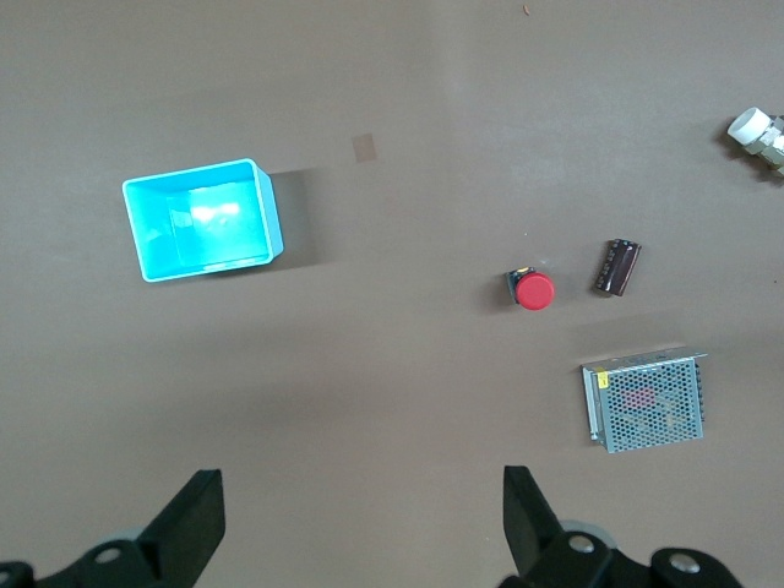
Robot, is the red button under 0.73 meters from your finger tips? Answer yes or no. yes
